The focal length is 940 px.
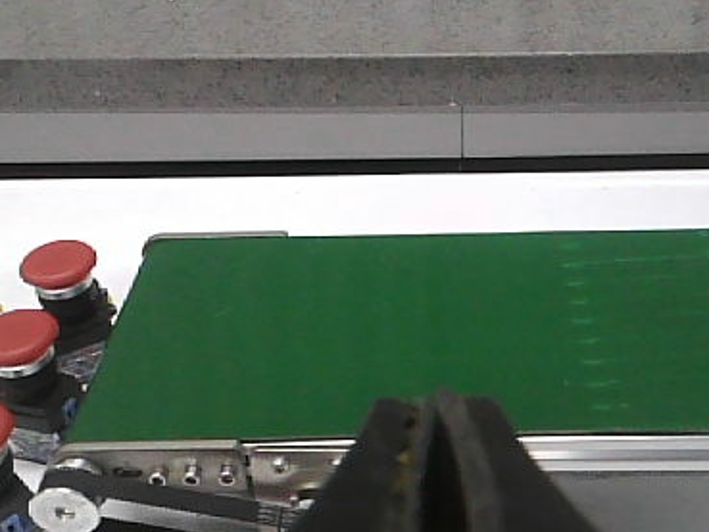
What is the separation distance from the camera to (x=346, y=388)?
42.3 cm

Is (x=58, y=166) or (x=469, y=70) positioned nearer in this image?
(x=469, y=70)

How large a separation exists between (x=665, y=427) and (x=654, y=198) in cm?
30.3

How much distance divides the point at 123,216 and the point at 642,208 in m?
0.366

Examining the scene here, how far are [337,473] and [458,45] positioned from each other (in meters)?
0.591

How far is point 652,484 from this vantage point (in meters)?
0.452

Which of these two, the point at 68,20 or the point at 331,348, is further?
the point at 68,20

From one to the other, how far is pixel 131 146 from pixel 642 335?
1.417 ft

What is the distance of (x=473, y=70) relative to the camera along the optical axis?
0.648 m

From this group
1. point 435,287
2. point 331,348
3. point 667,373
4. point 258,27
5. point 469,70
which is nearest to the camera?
point 667,373

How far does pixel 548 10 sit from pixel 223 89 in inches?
9.70

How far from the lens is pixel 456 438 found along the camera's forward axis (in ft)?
0.346

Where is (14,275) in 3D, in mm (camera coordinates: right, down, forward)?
(-219, 6, 633)

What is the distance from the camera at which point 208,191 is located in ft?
2.313

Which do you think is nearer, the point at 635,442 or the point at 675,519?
the point at 635,442

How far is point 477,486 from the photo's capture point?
93mm

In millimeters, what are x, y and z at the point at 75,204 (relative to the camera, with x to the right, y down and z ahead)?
(-199, -45, 699)

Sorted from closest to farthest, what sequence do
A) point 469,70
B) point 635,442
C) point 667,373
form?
point 635,442 → point 667,373 → point 469,70

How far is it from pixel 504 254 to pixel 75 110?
36.4cm

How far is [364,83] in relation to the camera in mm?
663

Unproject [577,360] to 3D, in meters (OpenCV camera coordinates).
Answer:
(0.102, 0.043, 0.424)

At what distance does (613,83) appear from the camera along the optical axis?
0.644 meters

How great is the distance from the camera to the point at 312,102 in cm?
67.8
